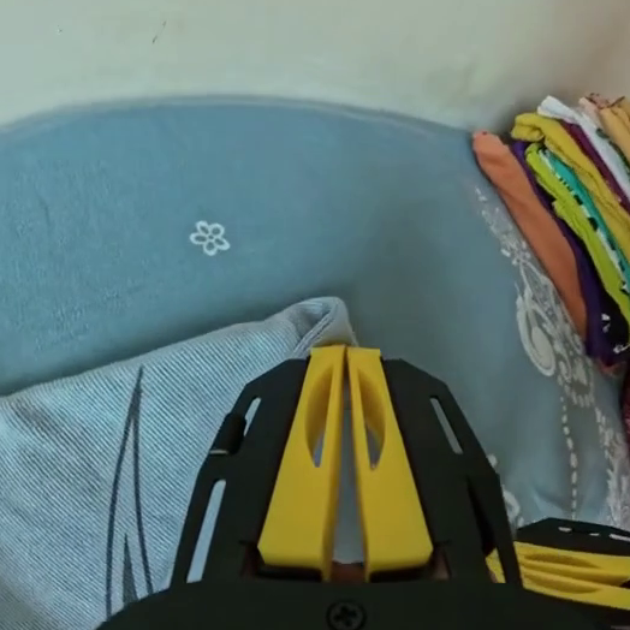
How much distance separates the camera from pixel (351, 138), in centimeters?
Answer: Approximately 38.0 cm.
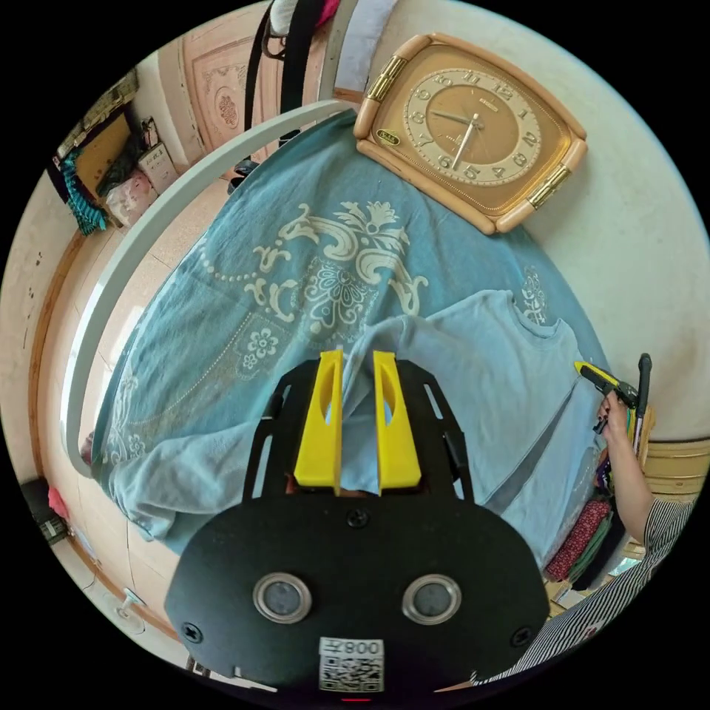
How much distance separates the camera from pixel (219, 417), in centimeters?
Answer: Approximately 26.7 cm.
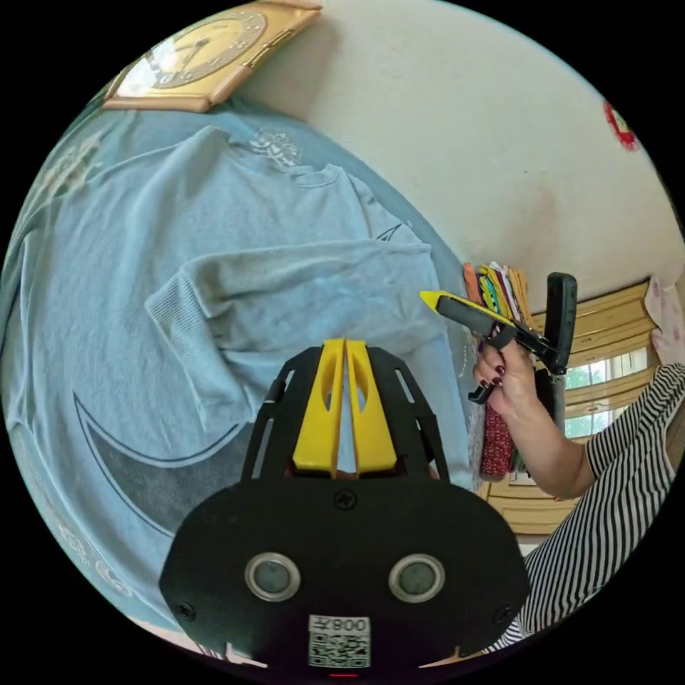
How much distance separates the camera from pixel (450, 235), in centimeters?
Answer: Approximately 82.7 cm.
